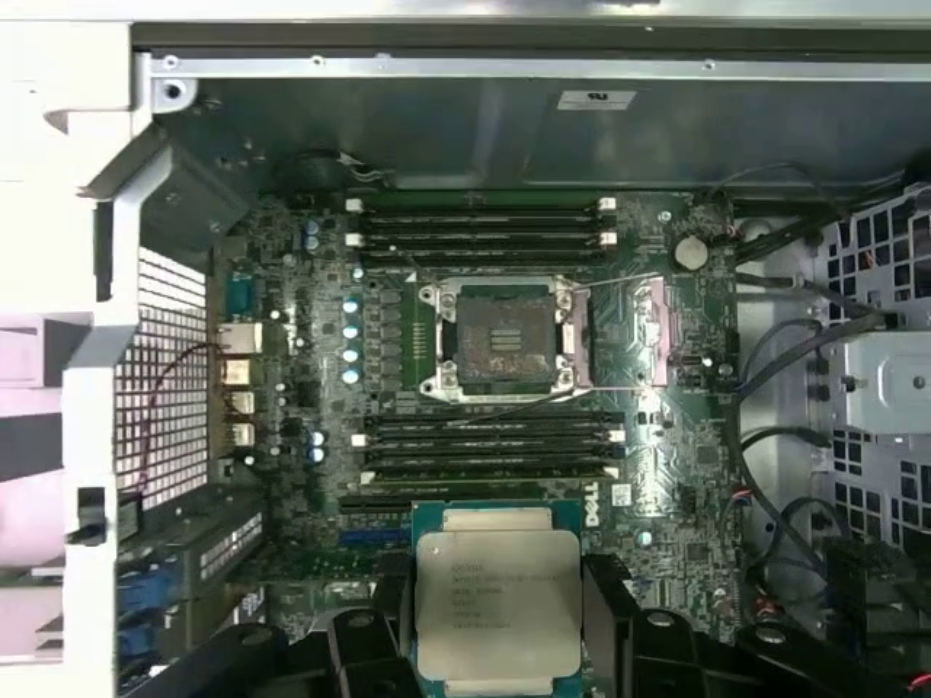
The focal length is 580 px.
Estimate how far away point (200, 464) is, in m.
0.295
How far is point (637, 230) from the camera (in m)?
0.354
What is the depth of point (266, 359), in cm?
34.2
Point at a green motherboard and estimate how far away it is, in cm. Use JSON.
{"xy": [470, 345], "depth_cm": 34.5}
